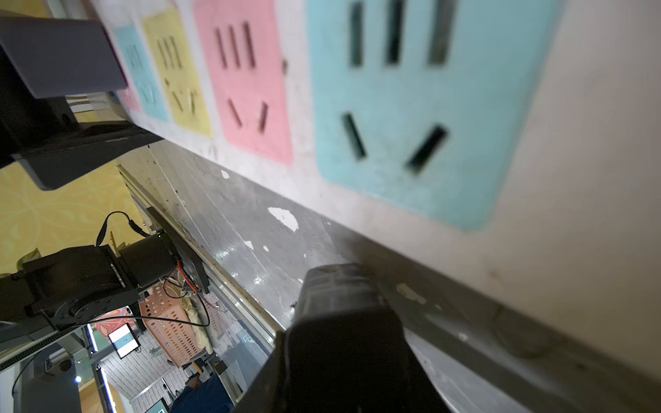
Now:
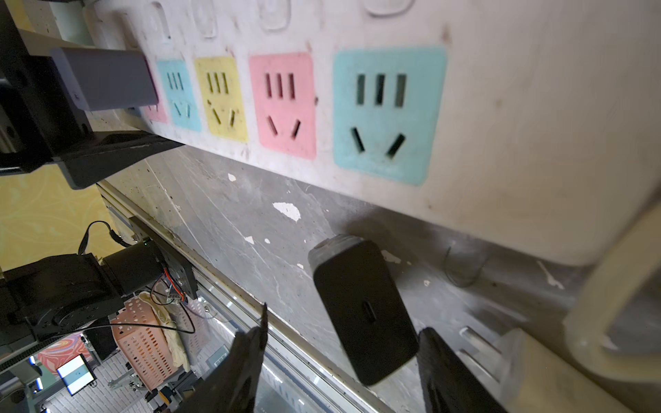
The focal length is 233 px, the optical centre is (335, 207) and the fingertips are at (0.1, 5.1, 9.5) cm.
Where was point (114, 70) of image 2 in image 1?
[57, 46]
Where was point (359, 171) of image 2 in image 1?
[358, 192]
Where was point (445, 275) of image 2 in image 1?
[494, 335]
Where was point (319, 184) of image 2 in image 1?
[302, 203]
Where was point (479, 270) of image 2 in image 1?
[555, 343]
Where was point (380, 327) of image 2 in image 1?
out of view
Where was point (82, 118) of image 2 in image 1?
[62, 107]
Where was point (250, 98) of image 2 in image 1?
[204, 71]
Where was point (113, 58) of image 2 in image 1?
[55, 30]
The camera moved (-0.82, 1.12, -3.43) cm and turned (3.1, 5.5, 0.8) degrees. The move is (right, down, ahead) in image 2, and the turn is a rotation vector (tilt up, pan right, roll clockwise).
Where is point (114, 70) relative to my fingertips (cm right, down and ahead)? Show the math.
In image 1: (57, 46)
Lens distortion: small
Corrected for the turn = (57, 46) rotated by (-3.1, -5.5, -0.8) degrees = (6, 49)
Disparity in x = 6 − 114 = -108 px
Pixels from centre = 6 − 335 = -329 px
Depth = (focal length × move right − pixels from centre × move ahead) ÷ disparity = (233 × (-0.82) − (-329) × (-3.43)) ÷ (-108) = (-191.06 − 1128.47) ÷ (-108) = -1319.53 ÷ (-108) = 12.2 cm
Right of the camera ≈ -11.6 cm
Down from the camera ≈ -6.7 cm
From the fingertips = (right, down, depth) − fingertips = (-11.6, -6.7, 12.2) − (0.1, 5.1, 9.5) = (-11.7, -11.8, 2.7) cm
Between the fingers? no
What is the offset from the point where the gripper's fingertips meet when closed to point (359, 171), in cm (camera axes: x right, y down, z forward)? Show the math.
In image 1: (358, 192)
Lens distortion: small
Corrected for the turn = (358, 192) rotated by (-3.1, -5.5, -0.8) degrees = (335, 205)
Disparity in y = 205 − 171 = 34 px
Pixels from centre = 205 − 207 = -2 px
Depth = (focal length × move down − pixels from centre × move ahead) ÷ disparity = (233 × 1.12 − (-2) × (-3.43)) ÷ 34 = (260.96 − 6.86) ÷ 34 = 254.1 ÷ 34 = 7.5 cm
Right of the camera = (x − centre x) × depth ÷ focal length = (359 − 335) × 7.5 ÷ 233 = 0.8 cm
Down from the camera = (y − centre y) × depth ÷ focal length = (171 − 207) × 7.5 ÷ 233 = -1.2 cm
From the fingertips = (right, down, depth) − fingertips = (0.8, -1.2, 7.5) − (0.1, 5.1, 9.5) = (0.7, -6.3, -2.0) cm
Between the fingers? no
